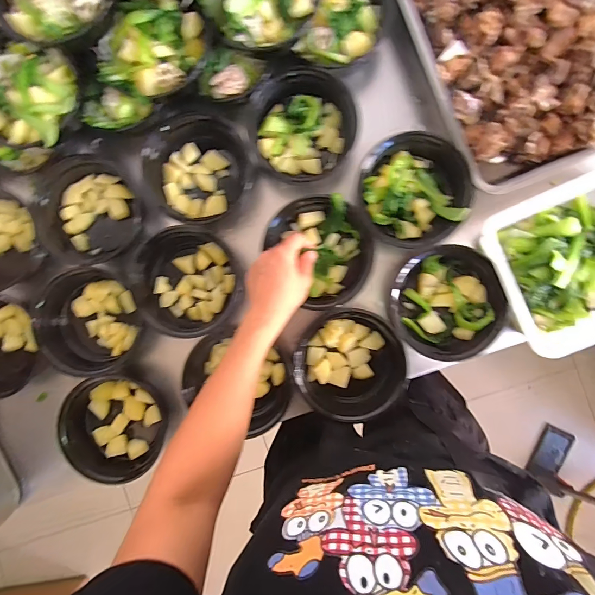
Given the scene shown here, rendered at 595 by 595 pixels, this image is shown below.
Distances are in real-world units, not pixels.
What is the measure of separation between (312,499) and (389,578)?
3.10 inches

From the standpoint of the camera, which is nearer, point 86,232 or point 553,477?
point 86,232

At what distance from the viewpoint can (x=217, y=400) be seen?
0.376 m

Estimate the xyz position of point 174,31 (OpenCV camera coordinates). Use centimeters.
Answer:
(-16.8, -36.4, 47.7)

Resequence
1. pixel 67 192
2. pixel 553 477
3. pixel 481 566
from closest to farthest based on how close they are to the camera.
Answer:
pixel 481 566
pixel 67 192
pixel 553 477

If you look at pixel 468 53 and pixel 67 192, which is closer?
pixel 468 53

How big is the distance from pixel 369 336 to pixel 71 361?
492 mm

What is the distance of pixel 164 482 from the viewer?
1.061 feet

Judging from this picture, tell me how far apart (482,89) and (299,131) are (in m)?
0.281

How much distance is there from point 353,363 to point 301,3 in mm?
507

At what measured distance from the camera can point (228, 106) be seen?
57.1cm

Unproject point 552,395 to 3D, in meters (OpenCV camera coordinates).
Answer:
(0.980, 0.377, 1.344)

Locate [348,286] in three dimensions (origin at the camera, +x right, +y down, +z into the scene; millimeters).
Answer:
(80, -18, 550)

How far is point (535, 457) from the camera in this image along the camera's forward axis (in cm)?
129.7

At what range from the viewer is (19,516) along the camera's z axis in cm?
151.0

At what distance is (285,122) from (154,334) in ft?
1.337

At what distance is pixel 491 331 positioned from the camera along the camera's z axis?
0.514 meters

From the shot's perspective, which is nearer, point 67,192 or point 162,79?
point 162,79

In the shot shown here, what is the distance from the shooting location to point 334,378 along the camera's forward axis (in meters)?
0.550

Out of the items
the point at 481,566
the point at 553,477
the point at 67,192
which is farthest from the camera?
the point at 553,477

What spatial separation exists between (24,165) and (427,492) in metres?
0.709

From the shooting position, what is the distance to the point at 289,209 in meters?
0.537

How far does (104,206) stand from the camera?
22.40 inches
